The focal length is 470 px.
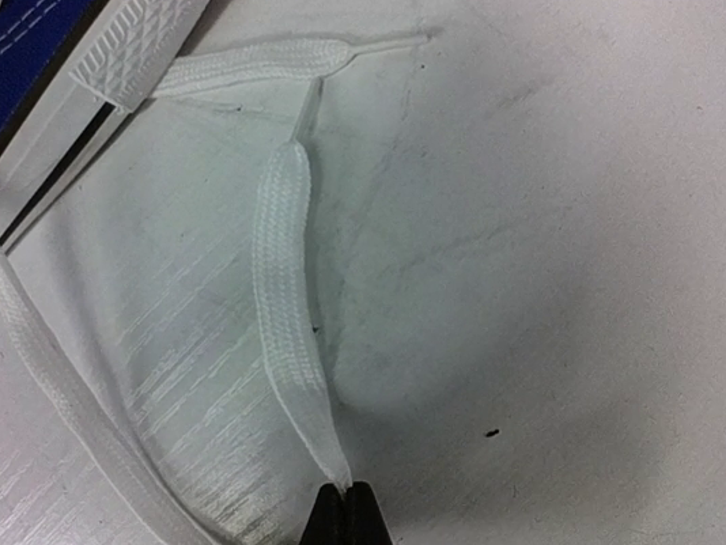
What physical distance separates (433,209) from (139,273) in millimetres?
70

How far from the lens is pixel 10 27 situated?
0.073 meters

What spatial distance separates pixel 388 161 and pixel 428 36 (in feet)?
0.109

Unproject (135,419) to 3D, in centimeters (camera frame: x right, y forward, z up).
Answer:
(-5.5, 10.1, -3.6)

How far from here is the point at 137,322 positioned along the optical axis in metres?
0.102

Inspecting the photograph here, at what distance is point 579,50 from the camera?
9.7 centimetres

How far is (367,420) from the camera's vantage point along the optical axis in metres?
0.097

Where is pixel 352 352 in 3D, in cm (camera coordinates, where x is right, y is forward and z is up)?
(-0.2, 9.8, -1.7)

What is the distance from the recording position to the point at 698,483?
0.291 feet

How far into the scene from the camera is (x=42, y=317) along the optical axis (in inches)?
4.13

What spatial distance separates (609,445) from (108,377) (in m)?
0.120

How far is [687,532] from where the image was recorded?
3.47 inches

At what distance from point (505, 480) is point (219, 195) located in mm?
91

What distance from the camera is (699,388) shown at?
0.090 m

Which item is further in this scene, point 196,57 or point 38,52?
point 196,57

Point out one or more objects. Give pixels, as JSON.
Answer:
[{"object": "white lace", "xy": [283, 277]}]
